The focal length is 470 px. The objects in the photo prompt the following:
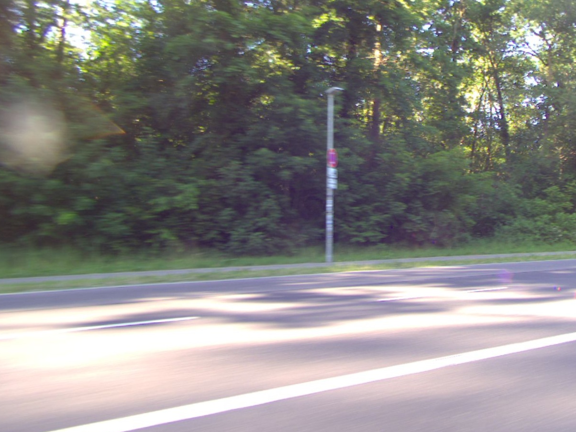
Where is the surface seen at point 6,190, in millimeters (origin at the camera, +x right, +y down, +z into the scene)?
(-8116, -740, 14809)

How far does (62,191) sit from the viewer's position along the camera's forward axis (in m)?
13.9

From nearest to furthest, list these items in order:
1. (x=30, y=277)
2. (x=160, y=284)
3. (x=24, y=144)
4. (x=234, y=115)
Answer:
1. (x=160, y=284)
2. (x=30, y=277)
3. (x=24, y=144)
4. (x=234, y=115)

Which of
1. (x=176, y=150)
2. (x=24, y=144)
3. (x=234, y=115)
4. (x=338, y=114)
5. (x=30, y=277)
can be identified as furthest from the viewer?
(x=338, y=114)

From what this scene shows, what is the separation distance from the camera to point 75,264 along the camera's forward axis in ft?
44.4

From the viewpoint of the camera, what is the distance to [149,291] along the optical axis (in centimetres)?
830

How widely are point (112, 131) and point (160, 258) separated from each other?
18.3ft

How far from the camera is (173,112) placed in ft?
58.3

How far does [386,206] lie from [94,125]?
1036 centimetres

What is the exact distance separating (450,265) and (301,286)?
4858mm

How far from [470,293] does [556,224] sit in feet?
56.5

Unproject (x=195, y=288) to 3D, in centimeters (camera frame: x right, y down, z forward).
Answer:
(-161, 122, 863)

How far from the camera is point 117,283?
9.16m

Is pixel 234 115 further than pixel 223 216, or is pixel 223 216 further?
pixel 234 115

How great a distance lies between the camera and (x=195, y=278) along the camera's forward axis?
32.7 ft

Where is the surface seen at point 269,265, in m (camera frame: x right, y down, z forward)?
(-0.45, 1.22, 12.15)

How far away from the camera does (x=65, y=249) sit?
46.2 feet

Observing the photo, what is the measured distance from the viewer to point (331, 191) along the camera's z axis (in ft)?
56.8

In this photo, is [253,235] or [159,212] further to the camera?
[159,212]

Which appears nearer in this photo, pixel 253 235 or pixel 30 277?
pixel 30 277

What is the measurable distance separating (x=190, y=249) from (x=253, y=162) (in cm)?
340

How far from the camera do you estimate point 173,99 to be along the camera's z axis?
1748cm

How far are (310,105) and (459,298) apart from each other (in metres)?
9.82
